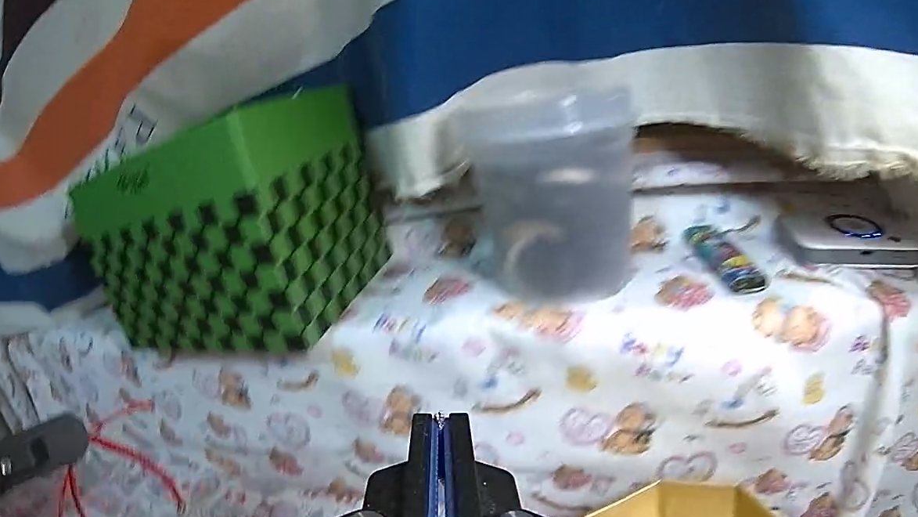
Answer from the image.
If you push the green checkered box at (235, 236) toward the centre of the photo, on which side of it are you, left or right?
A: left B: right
A
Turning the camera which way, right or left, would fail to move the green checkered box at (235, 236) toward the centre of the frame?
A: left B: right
B
